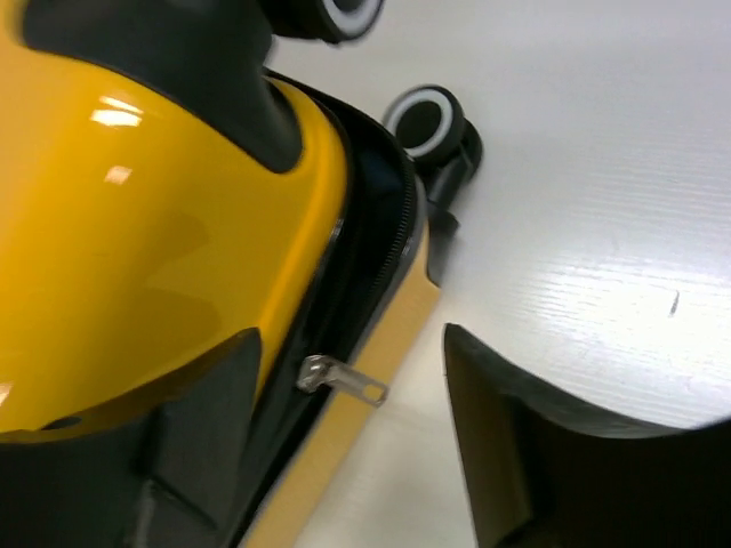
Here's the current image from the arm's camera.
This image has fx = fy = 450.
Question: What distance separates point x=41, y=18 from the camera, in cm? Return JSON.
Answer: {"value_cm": 12.9}

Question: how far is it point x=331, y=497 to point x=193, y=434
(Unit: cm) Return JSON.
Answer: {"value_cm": 23.9}

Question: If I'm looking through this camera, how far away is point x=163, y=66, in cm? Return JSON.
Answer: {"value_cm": 12.4}

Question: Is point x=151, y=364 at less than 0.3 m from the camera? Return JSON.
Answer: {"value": true}

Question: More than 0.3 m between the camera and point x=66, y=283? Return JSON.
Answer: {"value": false}

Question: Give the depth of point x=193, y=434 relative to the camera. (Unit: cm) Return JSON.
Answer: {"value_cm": 9.2}

